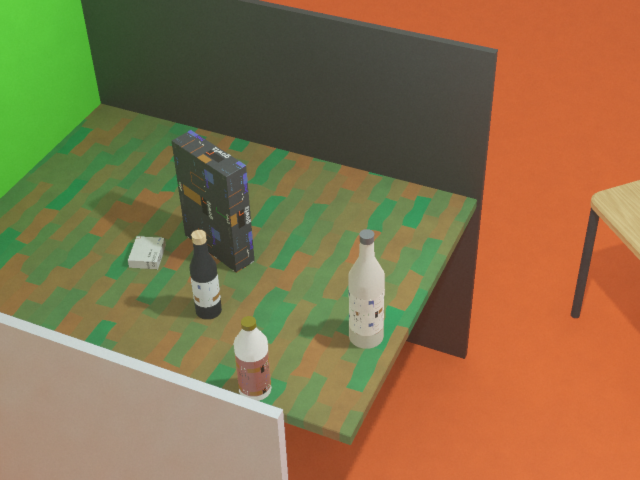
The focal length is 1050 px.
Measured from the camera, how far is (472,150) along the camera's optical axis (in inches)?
102.05

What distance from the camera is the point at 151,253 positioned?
2521mm

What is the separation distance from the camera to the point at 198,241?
2.249 metres

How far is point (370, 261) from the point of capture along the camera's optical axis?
2.168 meters

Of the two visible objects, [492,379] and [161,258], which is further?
[492,379]

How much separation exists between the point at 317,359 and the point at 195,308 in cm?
31.3

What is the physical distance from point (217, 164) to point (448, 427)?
1.055 metres

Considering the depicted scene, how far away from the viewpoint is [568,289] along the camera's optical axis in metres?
3.286

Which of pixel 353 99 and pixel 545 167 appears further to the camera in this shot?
pixel 545 167

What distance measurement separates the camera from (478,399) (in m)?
2.965

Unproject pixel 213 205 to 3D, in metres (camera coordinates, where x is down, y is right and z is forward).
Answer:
(-0.079, -0.245, 2.416)

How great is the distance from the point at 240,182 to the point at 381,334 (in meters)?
0.461

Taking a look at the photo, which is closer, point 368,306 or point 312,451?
point 368,306

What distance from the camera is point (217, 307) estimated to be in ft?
7.798

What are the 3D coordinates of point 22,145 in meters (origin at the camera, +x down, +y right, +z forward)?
(-0.248, -0.782, 2.762)

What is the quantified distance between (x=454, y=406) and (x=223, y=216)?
96.0 cm

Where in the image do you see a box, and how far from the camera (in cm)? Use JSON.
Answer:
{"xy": [147, 252], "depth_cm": 252.4}

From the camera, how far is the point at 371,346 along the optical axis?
2.306 m
